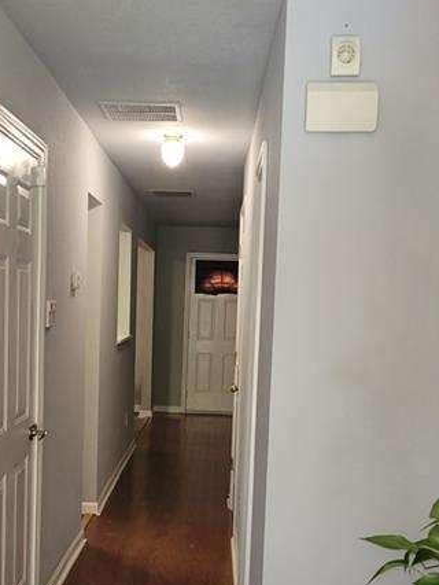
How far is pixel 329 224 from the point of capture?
209cm

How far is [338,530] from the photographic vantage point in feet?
6.78

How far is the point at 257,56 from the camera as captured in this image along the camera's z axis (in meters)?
2.79

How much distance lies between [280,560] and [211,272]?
262 inches

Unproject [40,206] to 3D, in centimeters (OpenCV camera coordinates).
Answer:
(-76, -36, 286)

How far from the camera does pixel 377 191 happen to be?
2.10m

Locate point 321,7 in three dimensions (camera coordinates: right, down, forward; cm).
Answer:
(30, -84, 212)

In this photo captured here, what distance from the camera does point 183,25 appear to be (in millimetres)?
2488

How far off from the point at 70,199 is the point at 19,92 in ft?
2.99

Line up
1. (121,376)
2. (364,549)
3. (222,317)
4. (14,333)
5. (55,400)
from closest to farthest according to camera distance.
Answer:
(364,549) < (14,333) < (55,400) < (121,376) < (222,317)

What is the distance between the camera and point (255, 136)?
3492 mm

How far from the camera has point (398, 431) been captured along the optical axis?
6.83 ft

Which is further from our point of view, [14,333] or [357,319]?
[14,333]

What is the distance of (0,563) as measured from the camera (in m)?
2.40

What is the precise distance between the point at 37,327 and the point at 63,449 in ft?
2.85

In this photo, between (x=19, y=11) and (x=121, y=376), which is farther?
(x=121, y=376)

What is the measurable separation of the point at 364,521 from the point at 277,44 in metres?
1.61

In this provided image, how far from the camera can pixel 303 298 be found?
209 centimetres

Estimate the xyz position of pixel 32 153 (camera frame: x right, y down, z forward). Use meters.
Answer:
(-0.76, -0.56, 2.75)

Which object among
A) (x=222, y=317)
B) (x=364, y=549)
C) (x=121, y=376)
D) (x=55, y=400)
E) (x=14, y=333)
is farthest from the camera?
(x=222, y=317)

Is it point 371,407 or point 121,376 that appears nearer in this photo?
point 371,407

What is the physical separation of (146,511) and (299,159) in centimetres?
319

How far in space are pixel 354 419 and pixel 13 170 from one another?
5.05 feet
